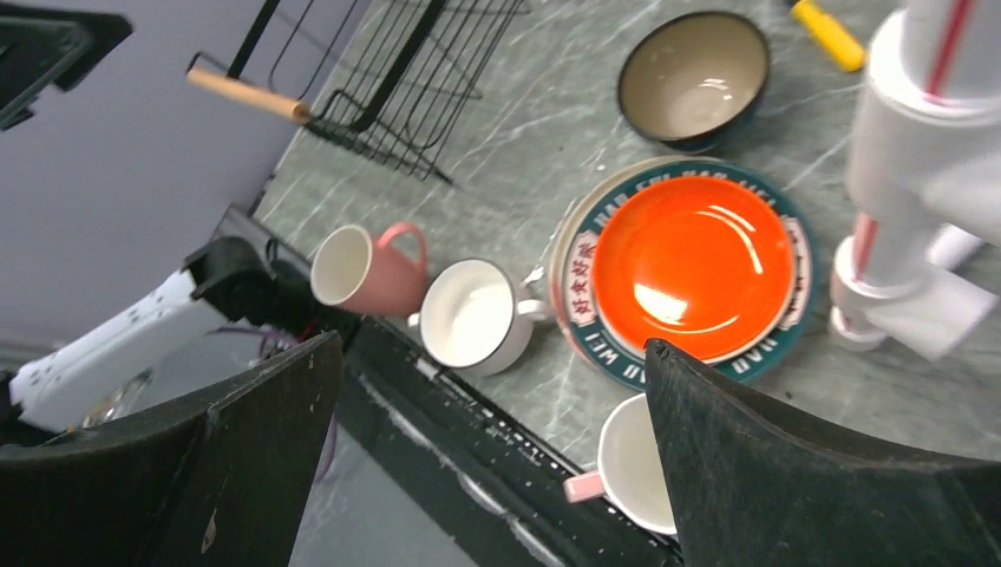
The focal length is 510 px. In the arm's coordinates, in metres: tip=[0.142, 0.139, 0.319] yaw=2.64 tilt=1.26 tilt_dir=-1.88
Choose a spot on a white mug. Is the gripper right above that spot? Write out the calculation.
White mug: at (477, 318)
Spot straight below the gripper: (700, 419)
Offset right in the picture ≈ -0.210 m
Offset up in the picture ≈ 0.108 m
Picture right, in the arm's axes = (cos(yaw), sin(yaw)) = (cos(2.64), sin(2.64)) = (-0.877, 0.481)
Picture up, in the arm's axes = (-sin(yaw), cos(yaw)) = (-0.481, -0.877)
Move = offset right * picture right + offset up * picture up = -0.210 * (-0.877, 0.481) + 0.108 * (-0.481, -0.877) = (0.132, -0.196) m
New position = tip + move = (0.142, 0.139) + (0.132, -0.196) = (0.274, -0.057) m
Distance to move = sqrt(0.132^2 + (-0.196)^2) = 0.236 m
Lined up (within 0.02 m)? 0.236 >= 0.02, so no
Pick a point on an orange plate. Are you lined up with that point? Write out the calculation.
Orange plate: at (693, 272)
Spot straight below the gripper: (700, 419)
Offset right in the picture ≈ 0.013 m
Offset up in the picture ≈ 0.112 m
Picture right, in the arm's axes = (cos(yaw), sin(yaw)) = (cos(2.64), sin(2.64)) = (-0.877, 0.481)
Picture up, in the arm's axes = (-sin(yaw), cos(yaw)) = (-0.481, -0.877)
Move = offset right * picture right + offset up * picture up = 0.013 * (-0.877, 0.481) + 0.112 * (-0.481, -0.877) = (-0.065, -0.092) m
New position = tip + move = (0.142, 0.139) + (-0.065, -0.092) = (0.077, 0.047) m
Distance to move = sqrt((-0.065)^2 + (-0.092)^2) = 0.113 m
Lined up (within 0.02 m)? 0.113 >= 0.02, so no
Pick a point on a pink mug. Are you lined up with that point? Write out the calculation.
Pink mug: at (366, 280)
Spot straight below the gripper: (700, 419)
Offset right in the picture ≈ -0.272 m
Offset up in the picture ≈ 0.130 m
Picture right, in the arm's axes = (cos(yaw), sin(yaw)) = (cos(2.64), sin(2.64)) = (-0.877, 0.481)
Picture up, in the arm's axes = (-sin(yaw), cos(yaw)) = (-0.481, -0.877)
Move = offset right * picture right + offset up * picture up = -0.272 * (-0.877, 0.481) + 0.130 * (-0.481, -0.877) = (0.176, -0.245) m
New position = tip + move = (0.142, 0.139) + (0.176, -0.245) = (0.318, -0.106) m
Distance to move = sqrt(0.176^2 + (-0.245)^2) = 0.302 m
Lined up (within 0.02 m)? 0.302 >= 0.02, so no
